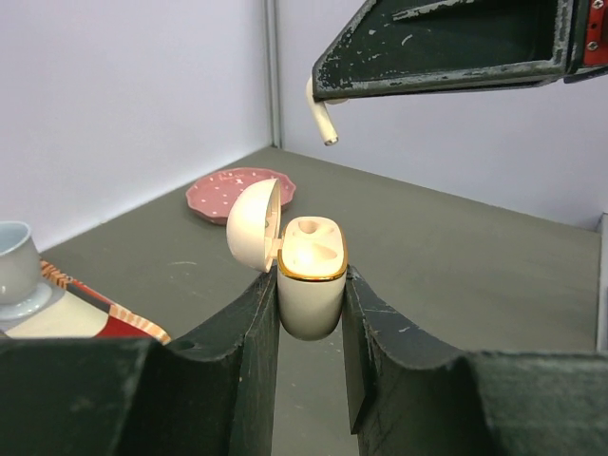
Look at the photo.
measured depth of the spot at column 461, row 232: 60.7 centimeters
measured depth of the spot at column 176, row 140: 74.3 centimeters
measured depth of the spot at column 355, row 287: 11.7 centimeters
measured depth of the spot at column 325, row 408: 35.2 centimeters
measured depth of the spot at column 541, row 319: 44.6 centimeters
